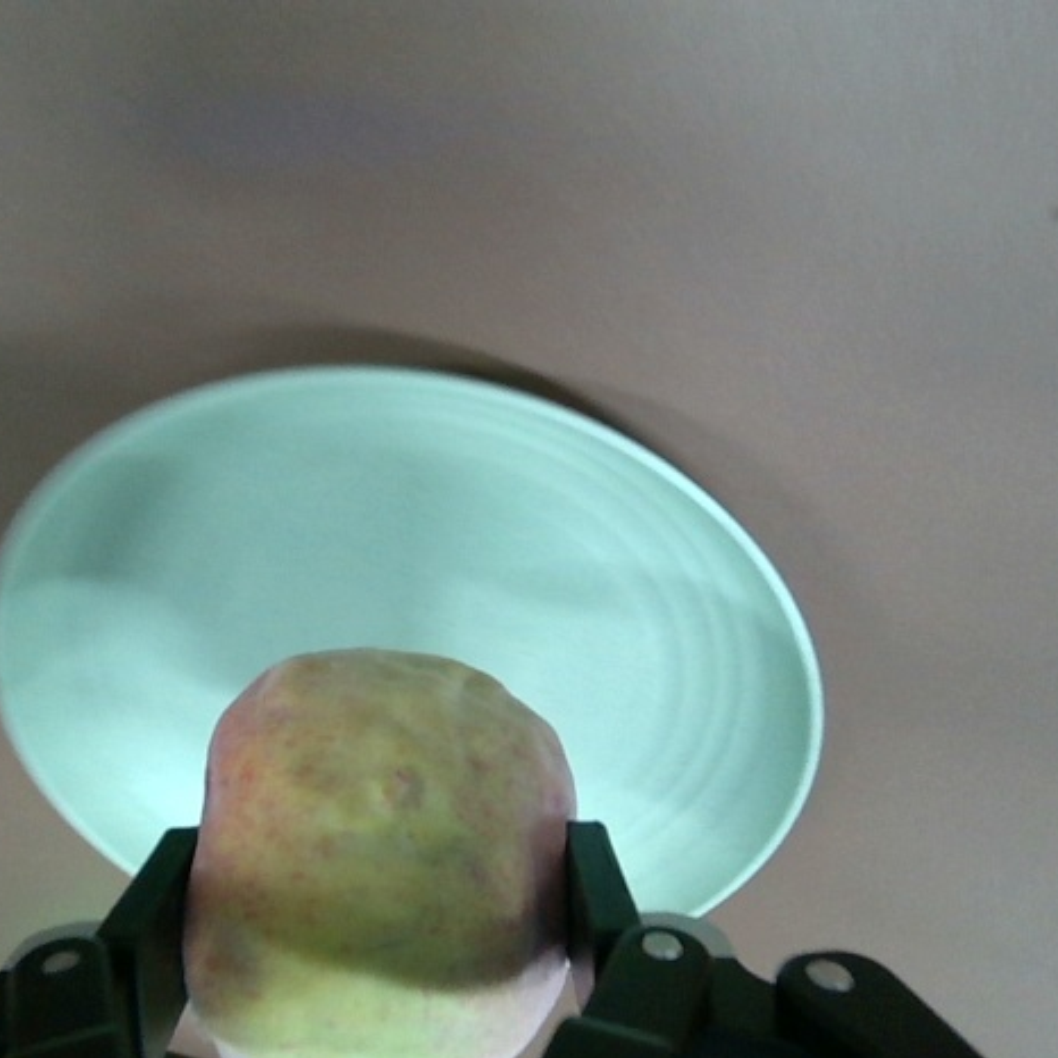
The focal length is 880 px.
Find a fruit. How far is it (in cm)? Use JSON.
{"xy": [375, 907], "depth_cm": 12.1}
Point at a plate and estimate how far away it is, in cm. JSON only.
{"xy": [259, 521], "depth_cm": 22.7}
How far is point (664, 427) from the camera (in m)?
0.208
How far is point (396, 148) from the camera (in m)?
0.179
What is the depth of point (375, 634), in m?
0.245
